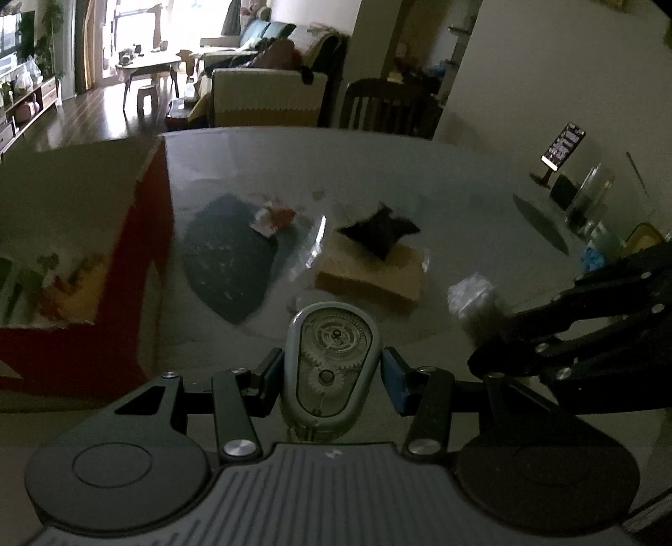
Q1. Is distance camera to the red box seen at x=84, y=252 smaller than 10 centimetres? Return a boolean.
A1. false

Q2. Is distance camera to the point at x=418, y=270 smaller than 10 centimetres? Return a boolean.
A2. false

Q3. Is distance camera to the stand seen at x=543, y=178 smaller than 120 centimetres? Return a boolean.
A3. true

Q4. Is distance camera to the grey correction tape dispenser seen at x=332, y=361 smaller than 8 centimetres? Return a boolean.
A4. false

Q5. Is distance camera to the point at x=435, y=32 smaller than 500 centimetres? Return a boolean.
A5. true

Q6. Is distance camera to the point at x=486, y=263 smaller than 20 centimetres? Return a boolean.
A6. false

